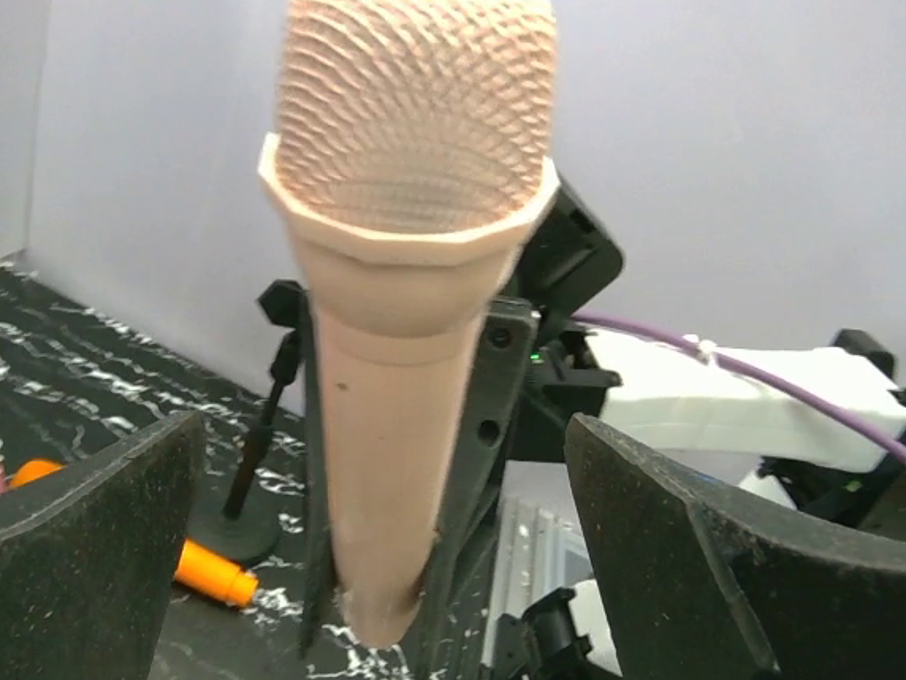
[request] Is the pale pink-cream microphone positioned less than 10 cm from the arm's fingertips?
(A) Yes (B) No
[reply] (A) Yes
